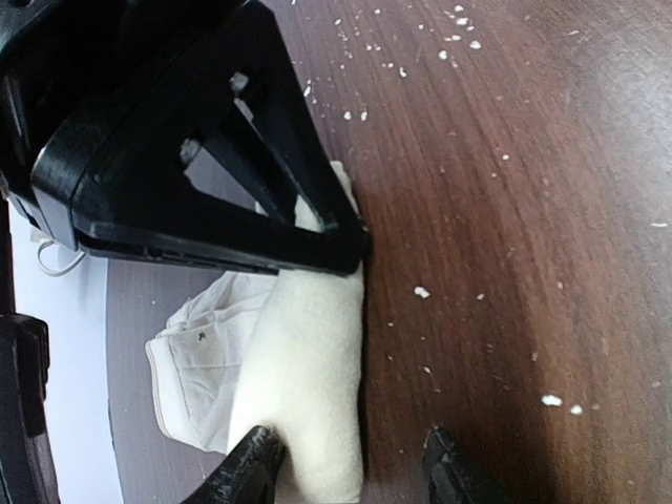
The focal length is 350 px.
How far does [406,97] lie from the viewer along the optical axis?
0.12m

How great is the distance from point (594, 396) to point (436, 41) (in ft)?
0.42

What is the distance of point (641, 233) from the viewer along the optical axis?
65mm

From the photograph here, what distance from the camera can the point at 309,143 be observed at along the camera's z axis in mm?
91

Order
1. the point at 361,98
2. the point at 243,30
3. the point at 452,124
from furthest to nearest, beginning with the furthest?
1. the point at 361,98
2. the point at 452,124
3. the point at 243,30

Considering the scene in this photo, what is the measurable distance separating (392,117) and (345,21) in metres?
0.08

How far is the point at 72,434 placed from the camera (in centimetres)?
37.5

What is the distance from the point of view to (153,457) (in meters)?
0.26

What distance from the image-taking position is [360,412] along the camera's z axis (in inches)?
4.56

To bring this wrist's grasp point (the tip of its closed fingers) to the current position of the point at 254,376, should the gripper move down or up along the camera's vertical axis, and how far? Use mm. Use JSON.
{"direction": "up", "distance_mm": 19}

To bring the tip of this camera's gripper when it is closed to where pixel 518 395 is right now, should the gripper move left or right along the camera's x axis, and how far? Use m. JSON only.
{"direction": "right", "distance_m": 0.044}

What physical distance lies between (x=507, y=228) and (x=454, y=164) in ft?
0.09

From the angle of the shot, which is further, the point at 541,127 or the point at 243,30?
the point at 541,127

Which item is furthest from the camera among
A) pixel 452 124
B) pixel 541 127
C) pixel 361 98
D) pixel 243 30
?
pixel 361 98

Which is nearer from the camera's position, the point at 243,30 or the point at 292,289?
the point at 243,30

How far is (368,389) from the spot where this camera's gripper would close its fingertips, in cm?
2.5

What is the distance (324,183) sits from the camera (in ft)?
0.32

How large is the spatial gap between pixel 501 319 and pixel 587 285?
0.03m

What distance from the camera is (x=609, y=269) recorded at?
0.07m

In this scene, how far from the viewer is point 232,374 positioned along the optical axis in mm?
149

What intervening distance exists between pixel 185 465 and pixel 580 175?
0.28m

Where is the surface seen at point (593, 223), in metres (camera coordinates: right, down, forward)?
(0.063, -0.010, 0.074)

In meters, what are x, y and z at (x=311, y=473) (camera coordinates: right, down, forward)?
(-0.010, 0.062, 0.091)

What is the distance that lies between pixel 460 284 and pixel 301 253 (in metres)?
0.05

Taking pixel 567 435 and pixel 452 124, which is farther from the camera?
pixel 452 124

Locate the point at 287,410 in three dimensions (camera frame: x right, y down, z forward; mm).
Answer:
(-17, 42, 95)

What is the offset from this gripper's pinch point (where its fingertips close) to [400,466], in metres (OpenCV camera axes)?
(0.017, 0.013, 0.008)
